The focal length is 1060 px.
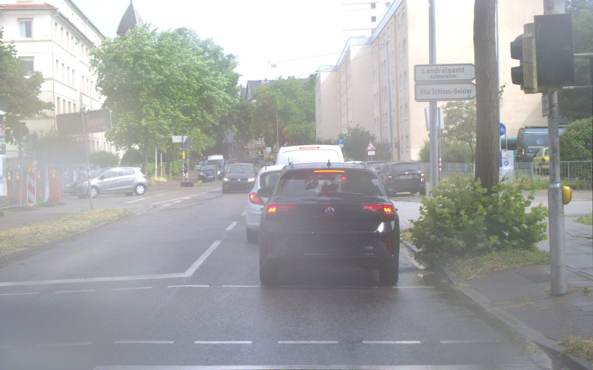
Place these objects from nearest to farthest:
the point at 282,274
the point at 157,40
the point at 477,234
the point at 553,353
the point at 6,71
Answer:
the point at 553,353 < the point at 282,274 < the point at 477,234 < the point at 6,71 < the point at 157,40

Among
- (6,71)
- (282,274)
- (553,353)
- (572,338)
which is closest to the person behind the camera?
(553,353)

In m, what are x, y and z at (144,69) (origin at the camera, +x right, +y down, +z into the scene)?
(-9.86, -7.27, 69.42)

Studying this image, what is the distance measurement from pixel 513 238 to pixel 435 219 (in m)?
1.13

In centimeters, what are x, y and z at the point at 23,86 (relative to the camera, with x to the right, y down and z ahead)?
(-1407, -489, 5496)

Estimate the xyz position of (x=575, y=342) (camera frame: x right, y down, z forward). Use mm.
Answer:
(2255, 1287, 8491)

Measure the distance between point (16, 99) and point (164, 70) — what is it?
2422cm

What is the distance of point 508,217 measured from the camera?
589 inches

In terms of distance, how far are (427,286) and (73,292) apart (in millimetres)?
5055

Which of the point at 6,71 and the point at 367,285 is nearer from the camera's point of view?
the point at 367,285

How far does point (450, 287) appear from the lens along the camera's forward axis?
1501 cm

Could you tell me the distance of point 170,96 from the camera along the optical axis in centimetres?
6962

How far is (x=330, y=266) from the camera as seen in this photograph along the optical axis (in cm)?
1282

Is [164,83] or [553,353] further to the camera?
[164,83]

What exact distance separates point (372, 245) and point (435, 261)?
2.65 meters

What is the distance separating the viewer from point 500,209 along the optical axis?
14.9 meters

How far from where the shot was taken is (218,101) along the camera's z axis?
2832 inches

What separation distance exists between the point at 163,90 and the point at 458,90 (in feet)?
166

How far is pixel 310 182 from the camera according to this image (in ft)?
42.2

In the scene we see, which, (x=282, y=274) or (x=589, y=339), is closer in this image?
(x=589, y=339)

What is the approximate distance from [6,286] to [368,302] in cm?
508

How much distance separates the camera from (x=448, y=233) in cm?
1510

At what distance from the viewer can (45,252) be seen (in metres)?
20.4
